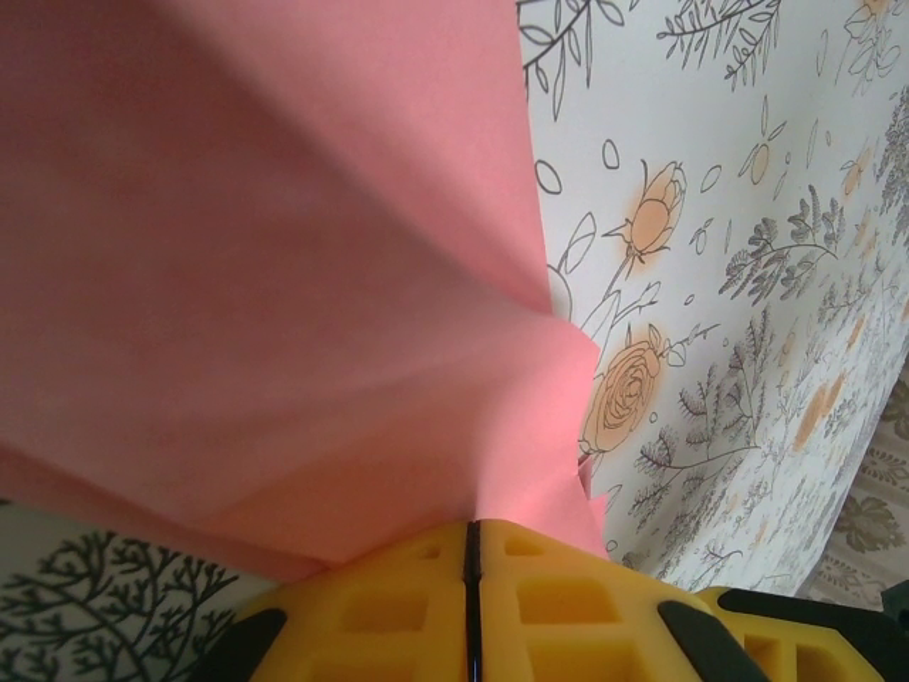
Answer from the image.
What is the Euclidean distance from the gripper fingertips to the printed orange rose at (622, 390), in inches? Answer in JSON.
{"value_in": 1.9}
For alignment with the pink paper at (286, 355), would you move the gripper left or right? Answer in JSON.
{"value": "left"}
Along the gripper's own up/down axis, how far is the pink paper from the gripper's pointing line, in inches? Answer in JSON. Use signs: + is up.
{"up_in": 1.8}
